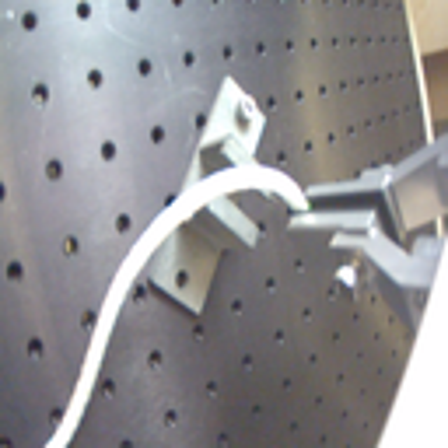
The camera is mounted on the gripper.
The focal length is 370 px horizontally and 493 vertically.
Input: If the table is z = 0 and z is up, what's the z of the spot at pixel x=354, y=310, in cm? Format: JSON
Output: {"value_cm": 0.0}
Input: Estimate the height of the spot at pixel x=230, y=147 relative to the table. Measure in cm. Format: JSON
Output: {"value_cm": 2.8}
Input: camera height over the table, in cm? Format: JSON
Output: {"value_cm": 14.8}
